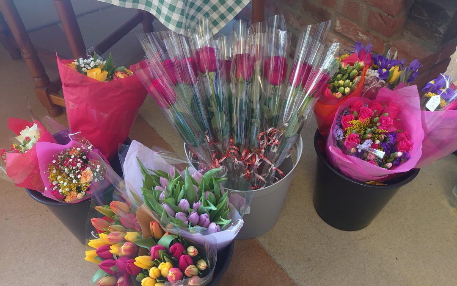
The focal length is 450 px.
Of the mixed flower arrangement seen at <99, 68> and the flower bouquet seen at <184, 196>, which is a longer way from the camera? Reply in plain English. Between the mixed flower arrangement seen at <99, 68> and the flower bouquet seen at <184, 196>, the more distant from the lens is the mixed flower arrangement.
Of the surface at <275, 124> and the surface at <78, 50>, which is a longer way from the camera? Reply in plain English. Between the surface at <275, 124> and the surface at <78, 50>, the more distant from the lens is the surface at <78, 50>.
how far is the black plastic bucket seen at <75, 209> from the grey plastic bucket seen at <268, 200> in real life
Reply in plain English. From the grey plastic bucket seen at <268, 200> to the black plastic bucket seen at <75, 209> it is 49.2 centimetres.
